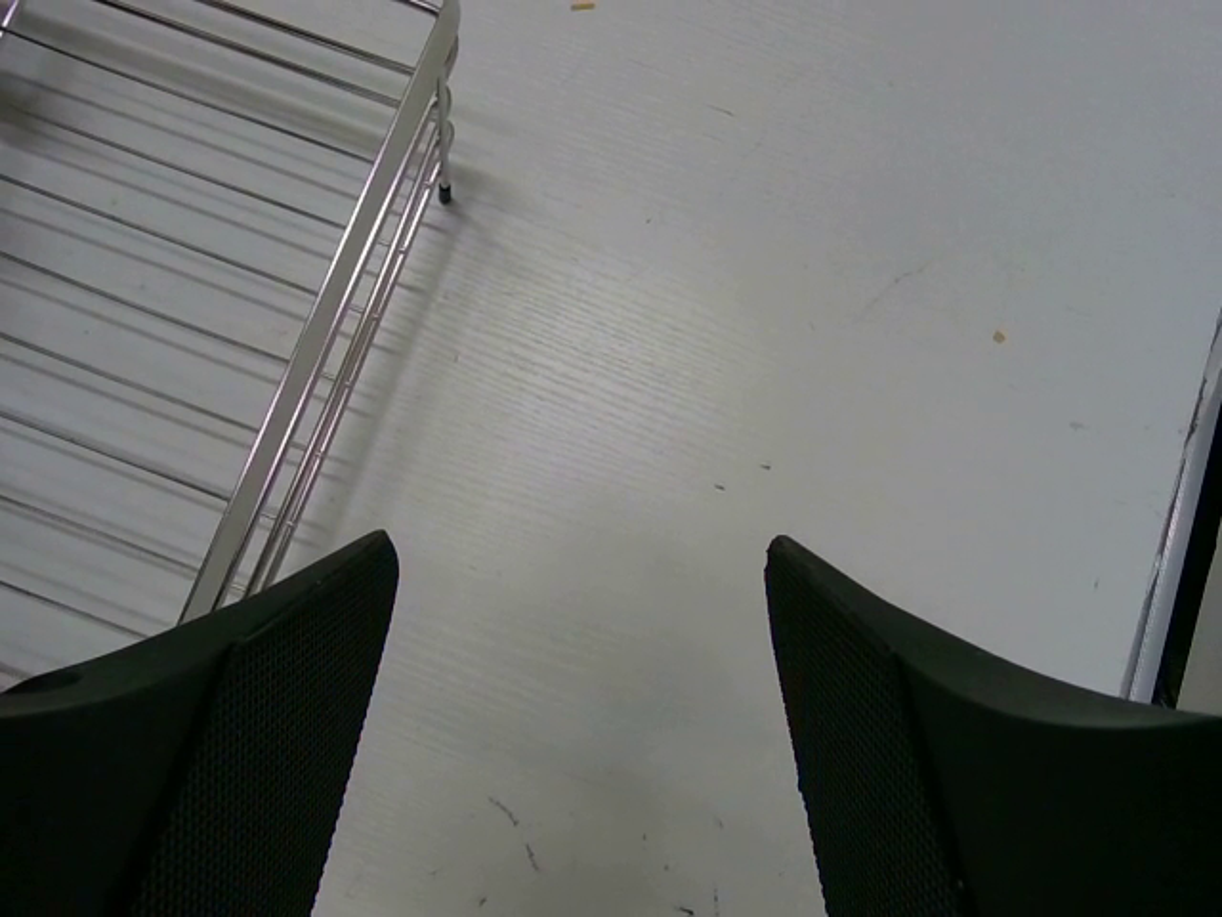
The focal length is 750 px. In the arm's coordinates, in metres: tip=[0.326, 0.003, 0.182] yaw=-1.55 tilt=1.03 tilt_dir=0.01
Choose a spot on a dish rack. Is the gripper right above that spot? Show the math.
Dish rack: at (222, 170)
Spot straight below the gripper: (588, 566)
Gap right in the picture ≈ -0.167 m
Gap up in the picture ≈ 0.176 m
Picture right, in the arm's axes = (cos(yaw), sin(yaw)) = (cos(-1.55), sin(-1.55)) = (0.021, -1.000)
Picture up, in the arm's axes = (-sin(yaw), cos(yaw)) = (1.000, 0.021)
Move = gap right × picture right + gap up × picture up = -0.167 × (0.021, -1.000) + 0.176 × (1.000, 0.021) = (0.172, 0.171) m
Target = tip + move = (0.326, 0.003) + (0.172, 0.171) = (0.498, 0.174) m
Distance to move = √(0.172² + 0.171²) = 0.243 m
Lined up (within 0.02 m)? 0.243 ≥ 0.02, so no
